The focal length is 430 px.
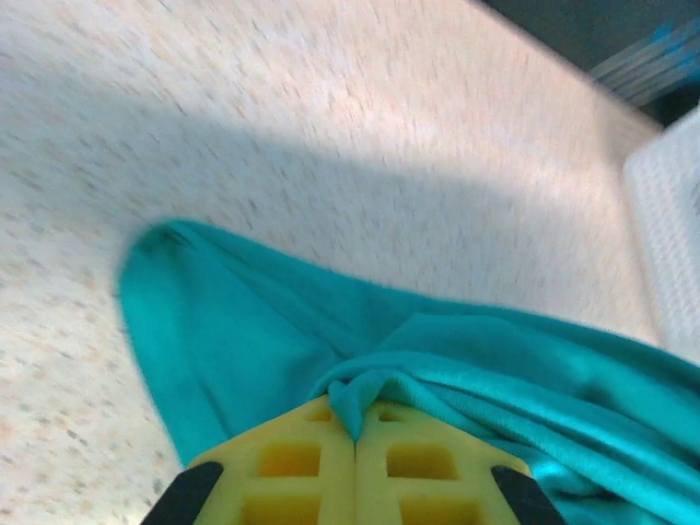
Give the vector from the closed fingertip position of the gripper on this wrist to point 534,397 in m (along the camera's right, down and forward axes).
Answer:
(0.041, -0.003, 0.003)

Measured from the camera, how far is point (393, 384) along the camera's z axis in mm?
88

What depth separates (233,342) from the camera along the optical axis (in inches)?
7.91

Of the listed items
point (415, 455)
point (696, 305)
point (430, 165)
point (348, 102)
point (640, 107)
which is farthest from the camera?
point (640, 107)

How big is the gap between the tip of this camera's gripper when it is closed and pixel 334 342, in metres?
0.131

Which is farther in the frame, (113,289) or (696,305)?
(696,305)

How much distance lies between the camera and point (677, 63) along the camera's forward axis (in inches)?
20.45

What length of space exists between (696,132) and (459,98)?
28.5 centimetres

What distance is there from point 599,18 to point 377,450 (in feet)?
1.797

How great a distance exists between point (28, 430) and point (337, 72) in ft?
0.863

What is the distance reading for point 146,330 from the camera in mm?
190

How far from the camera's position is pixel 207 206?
22.0 centimetres

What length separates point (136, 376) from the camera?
0.185m

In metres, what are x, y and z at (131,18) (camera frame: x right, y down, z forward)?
(-0.114, -0.127, 0.219)

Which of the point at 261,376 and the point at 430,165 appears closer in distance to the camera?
the point at 261,376

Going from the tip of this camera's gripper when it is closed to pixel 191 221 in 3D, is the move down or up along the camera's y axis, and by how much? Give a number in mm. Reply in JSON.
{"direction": "up", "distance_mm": 54}

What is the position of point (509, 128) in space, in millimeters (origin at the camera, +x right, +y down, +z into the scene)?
(153, -128, 407)

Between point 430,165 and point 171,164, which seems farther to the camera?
point 430,165

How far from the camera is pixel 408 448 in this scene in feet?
0.233

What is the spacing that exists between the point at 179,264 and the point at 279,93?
0.126 metres

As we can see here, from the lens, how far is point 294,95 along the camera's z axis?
0.882ft

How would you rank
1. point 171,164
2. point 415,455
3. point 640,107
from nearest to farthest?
1. point 415,455
2. point 171,164
3. point 640,107

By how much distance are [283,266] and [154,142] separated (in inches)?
3.53

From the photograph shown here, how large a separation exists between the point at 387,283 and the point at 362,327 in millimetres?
47

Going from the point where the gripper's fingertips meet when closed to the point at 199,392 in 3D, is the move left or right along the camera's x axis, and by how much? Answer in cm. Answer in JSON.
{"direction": "left", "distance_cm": 6.9}

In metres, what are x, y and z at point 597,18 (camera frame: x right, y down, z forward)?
(0.265, -0.261, 0.450)

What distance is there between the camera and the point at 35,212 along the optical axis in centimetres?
17.7
